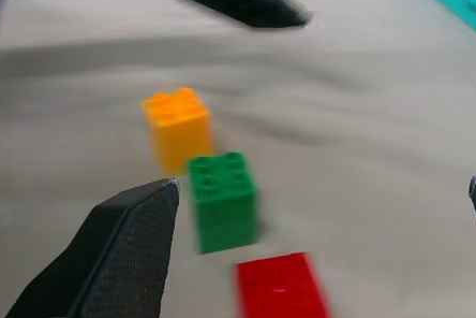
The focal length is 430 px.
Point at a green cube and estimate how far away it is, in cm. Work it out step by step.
Pixel: (222, 186)
Endpoints: (218, 156), (232, 248)
Span in the image = √((232 - 218)² + (248 - 156)²) = 93 px
Real span ≈ 4.5 cm
Depth = focal length × real span / span in the image = 430 × 4.5 / 93 = 20.8 cm
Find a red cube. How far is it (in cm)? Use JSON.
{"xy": [282, 304], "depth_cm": 14.8}
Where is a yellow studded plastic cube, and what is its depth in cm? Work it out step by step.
Pixel: (179, 120)
Endpoints: (153, 139), (210, 122)
Span in the image = √((210 - 153)² + (139 - 122)²) = 59 px
Real span ≈ 3.2 cm
Depth = focal length × real span / span in the image = 430 × 3.2 / 59 = 23.3 cm
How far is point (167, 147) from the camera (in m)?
0.233
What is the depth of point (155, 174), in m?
0.247
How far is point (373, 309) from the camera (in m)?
0.184
